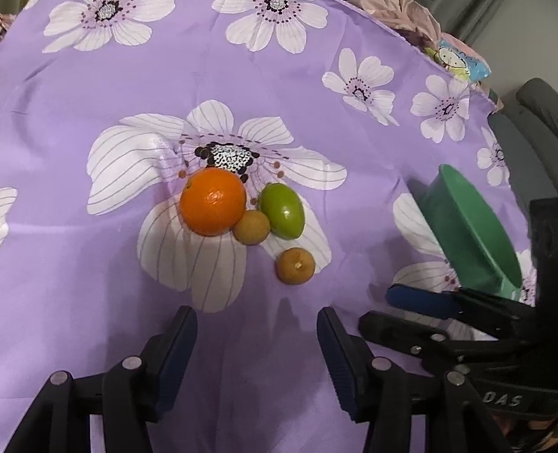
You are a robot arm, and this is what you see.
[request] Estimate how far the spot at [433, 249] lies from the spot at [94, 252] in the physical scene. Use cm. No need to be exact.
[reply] about 30 centimeters
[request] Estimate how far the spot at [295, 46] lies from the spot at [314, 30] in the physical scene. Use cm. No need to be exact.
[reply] about 7 centimeters
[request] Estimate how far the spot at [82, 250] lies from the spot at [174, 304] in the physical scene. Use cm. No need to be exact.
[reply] about 7 centimeters
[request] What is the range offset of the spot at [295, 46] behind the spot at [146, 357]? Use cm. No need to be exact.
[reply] about 39 centimeters
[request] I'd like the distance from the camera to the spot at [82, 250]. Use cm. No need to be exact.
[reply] about 13 centimeters
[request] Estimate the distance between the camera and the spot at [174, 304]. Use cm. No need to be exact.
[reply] about 12 centimeters
